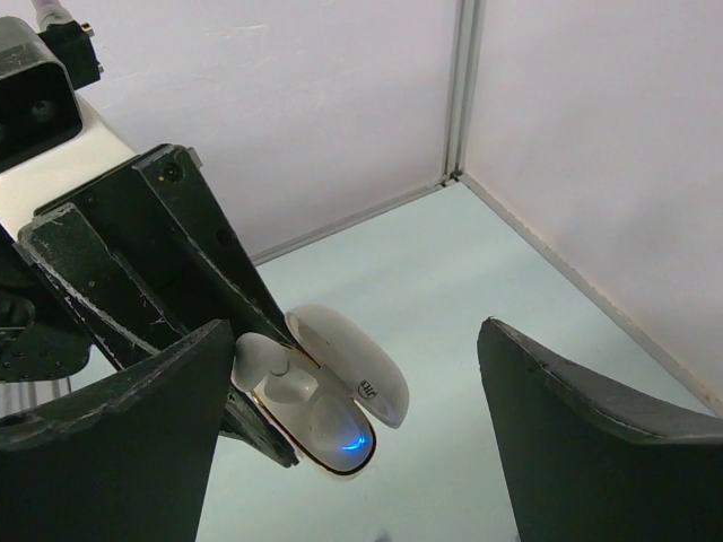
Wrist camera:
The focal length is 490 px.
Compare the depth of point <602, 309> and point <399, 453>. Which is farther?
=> point <602, 309>
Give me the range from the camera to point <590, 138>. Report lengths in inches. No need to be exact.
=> 25 in
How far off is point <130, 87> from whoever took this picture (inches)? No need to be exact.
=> 23 in
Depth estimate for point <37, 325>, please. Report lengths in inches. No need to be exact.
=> 11 in
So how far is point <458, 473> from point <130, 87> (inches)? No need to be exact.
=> 24 in
